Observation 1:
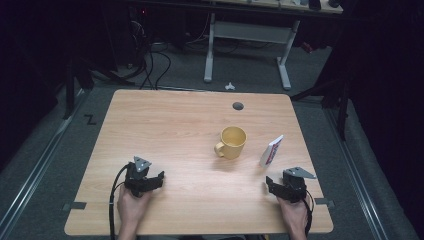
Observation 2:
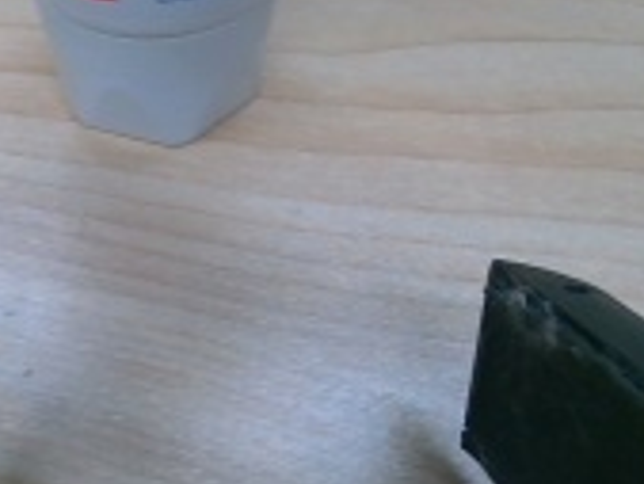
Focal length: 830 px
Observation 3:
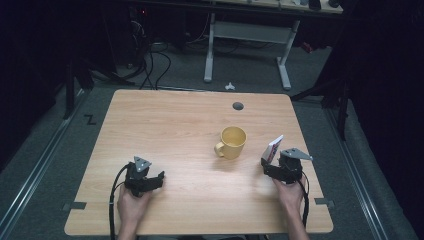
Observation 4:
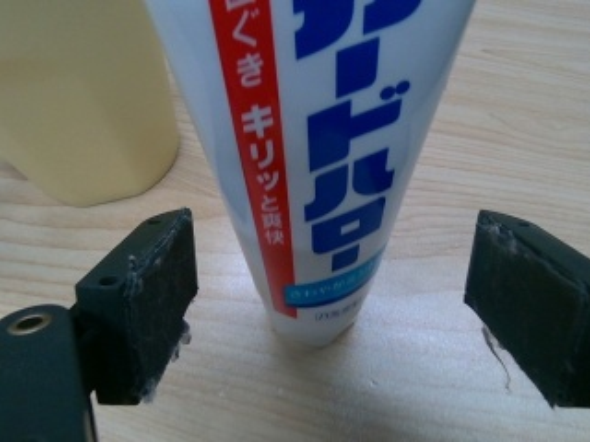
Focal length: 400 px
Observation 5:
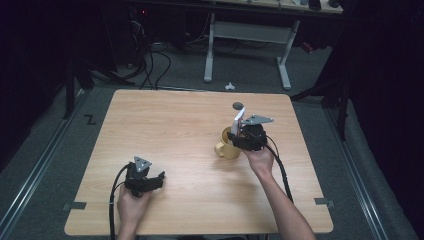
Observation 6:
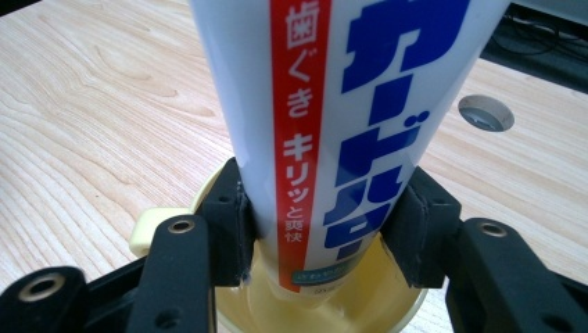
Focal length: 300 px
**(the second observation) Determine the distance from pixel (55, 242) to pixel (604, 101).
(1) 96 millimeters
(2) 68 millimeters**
1

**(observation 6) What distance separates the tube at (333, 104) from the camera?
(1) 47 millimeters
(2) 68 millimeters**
1

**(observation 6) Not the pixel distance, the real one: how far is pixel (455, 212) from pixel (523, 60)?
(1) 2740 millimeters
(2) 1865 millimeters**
2

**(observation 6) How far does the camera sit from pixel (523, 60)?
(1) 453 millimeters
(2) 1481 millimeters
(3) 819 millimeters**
2

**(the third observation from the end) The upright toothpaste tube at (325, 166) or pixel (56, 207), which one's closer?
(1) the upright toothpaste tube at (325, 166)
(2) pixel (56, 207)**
1

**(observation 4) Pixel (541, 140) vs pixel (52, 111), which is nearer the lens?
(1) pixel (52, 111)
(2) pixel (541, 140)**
1

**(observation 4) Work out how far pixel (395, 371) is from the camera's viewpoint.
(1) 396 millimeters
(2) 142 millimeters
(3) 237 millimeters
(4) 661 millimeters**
2

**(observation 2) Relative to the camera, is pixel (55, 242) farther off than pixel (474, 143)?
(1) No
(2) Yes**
1

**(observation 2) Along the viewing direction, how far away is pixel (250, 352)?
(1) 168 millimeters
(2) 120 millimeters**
2

